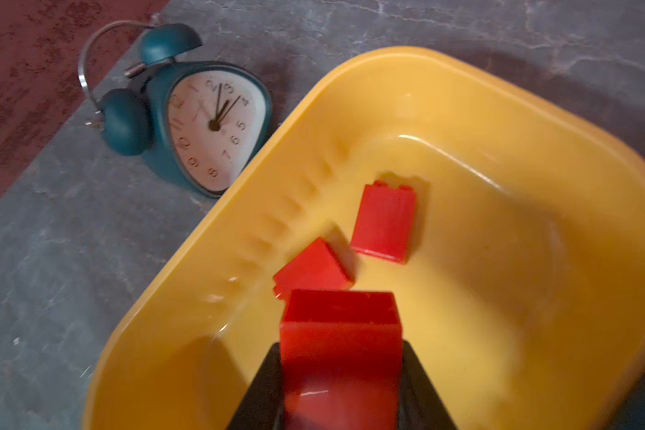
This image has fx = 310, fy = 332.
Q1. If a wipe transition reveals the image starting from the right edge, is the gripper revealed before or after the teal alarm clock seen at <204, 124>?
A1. Before.

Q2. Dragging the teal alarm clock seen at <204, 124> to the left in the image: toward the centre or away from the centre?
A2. Away from the centre.

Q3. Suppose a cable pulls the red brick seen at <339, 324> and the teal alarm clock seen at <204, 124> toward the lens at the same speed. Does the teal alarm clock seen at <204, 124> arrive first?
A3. No.

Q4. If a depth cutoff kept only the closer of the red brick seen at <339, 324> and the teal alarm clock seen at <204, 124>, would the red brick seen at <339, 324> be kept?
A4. Yes.

